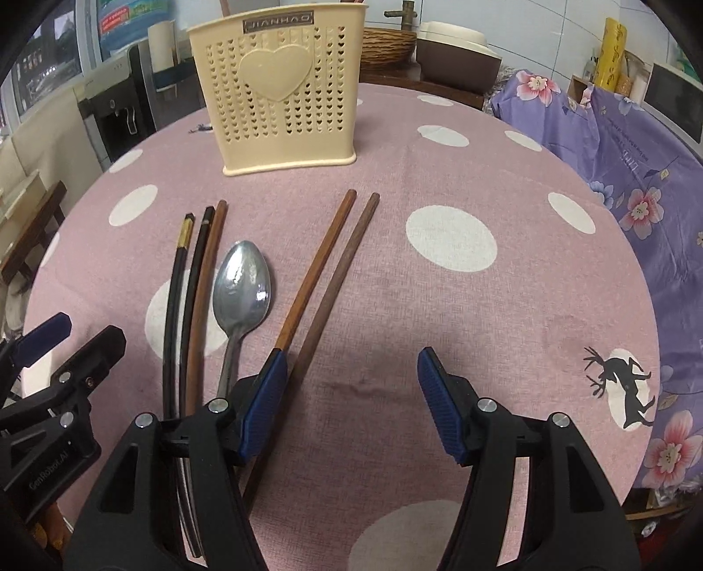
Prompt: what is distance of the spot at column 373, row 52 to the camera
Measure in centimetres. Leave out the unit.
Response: 53.9

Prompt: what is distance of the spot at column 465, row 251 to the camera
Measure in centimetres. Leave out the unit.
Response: 17.7

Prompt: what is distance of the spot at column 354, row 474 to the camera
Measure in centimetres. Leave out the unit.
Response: 9.8

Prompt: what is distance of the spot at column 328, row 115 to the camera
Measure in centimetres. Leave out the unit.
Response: 19.9

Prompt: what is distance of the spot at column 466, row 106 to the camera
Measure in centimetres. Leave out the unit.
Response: 41.7

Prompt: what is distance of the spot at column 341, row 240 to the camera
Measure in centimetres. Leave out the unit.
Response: 17.9

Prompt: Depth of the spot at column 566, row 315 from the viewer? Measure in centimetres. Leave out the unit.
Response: 14.6

